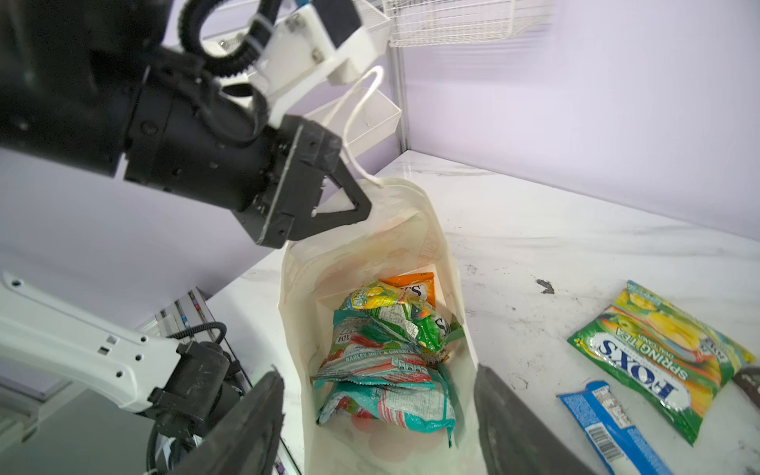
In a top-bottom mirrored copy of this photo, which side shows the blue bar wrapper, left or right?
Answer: right
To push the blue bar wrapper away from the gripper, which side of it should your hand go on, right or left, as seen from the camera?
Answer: left
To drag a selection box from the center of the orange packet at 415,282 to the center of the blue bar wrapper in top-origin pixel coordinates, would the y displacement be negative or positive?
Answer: positive
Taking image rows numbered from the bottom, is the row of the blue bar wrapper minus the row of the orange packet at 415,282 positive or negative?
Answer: negative
